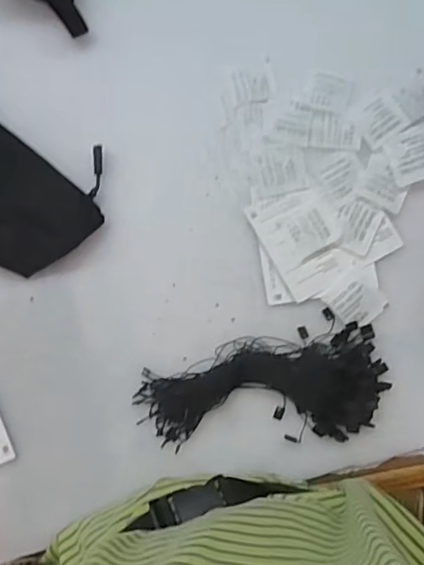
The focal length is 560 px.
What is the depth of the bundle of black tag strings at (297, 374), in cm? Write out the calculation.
Endpoints: (133, 404), (386, 366)
True size ≈ 20.1 cm
Apparent size = √((386 − 133)² + (404 − 366)²) = 256 px
Distance from the camera = focal length × true size / apparent size = 560 × 20.1 / 256 = 44.0 cm
